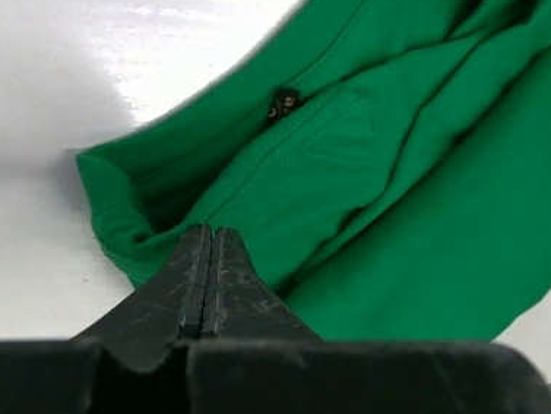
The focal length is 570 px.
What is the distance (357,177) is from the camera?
21.6 cm

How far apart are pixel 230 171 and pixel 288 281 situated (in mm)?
58

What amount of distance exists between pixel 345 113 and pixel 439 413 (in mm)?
175

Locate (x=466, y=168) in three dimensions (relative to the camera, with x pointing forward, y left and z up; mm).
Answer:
(232, -76, 15)

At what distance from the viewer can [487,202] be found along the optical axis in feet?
0.78

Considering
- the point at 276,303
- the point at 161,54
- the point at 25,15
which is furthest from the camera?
the point at 161,54

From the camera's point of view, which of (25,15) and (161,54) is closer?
(25,15)

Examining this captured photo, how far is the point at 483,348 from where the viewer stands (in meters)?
0.04

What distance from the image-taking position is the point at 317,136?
20.0 centimetres

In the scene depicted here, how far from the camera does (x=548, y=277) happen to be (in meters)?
0.26

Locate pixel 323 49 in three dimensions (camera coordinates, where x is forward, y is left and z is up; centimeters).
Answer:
(19.1, -1.6, 5.3)

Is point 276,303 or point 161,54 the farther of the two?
point 161,54

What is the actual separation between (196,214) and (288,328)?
10.5 cm

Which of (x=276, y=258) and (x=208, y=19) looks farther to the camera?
(x=276, y=258)

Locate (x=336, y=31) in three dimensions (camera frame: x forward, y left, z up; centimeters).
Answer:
(19.1, -2.0, 5.9)

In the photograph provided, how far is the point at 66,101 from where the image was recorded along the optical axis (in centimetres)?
15.9

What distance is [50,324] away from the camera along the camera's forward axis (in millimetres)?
190

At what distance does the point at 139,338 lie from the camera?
0.257 feet

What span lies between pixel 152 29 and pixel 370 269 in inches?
4.84

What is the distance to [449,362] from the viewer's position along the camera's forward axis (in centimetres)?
3.4

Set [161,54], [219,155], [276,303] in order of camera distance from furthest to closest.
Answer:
[219,155] > [161,54] > [276,303]

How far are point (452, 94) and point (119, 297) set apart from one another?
5.70 inches

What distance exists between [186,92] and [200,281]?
0.09 metres
